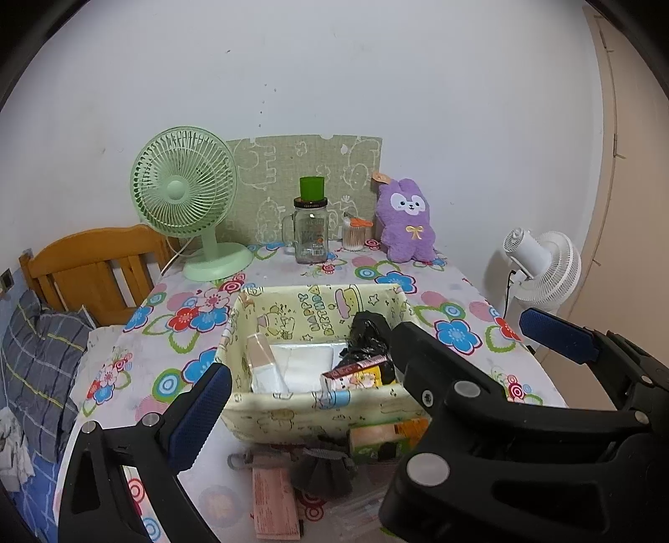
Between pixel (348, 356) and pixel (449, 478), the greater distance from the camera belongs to pixel (348, 356).
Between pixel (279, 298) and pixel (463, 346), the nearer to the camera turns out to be pixel (279, 298).
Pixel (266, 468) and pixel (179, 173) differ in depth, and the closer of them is pixel (266, 468).
